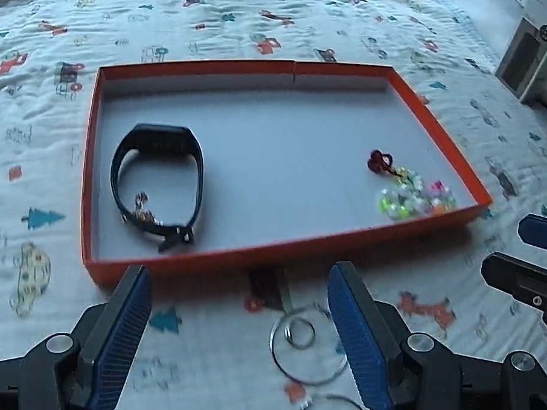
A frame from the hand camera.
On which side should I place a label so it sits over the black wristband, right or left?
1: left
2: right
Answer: 1
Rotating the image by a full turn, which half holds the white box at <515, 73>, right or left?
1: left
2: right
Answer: 2
